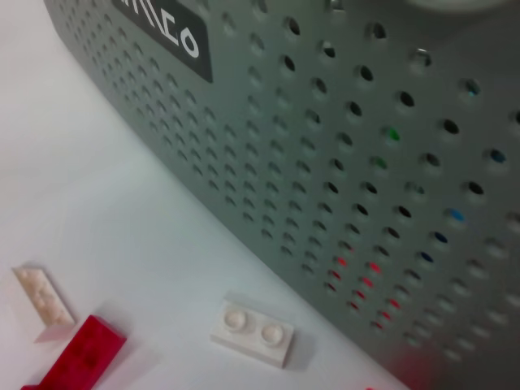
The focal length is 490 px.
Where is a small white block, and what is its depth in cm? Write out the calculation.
Location: (246, 331)
Endpoints: (218, 320), (287, 347)
Size in the image = √((287 - 218)² + (347 - 320)²) = 74 px
Physical size ≈ 3.0 cm
Depth = focal length × physical size / size in the image = 490 × 3.0 / 74 = 19.9 cm
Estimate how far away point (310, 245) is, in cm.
16.3
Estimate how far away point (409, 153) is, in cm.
10.4
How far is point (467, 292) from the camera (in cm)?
12.0
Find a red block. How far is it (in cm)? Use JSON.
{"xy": [96, 344], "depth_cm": 18.6}
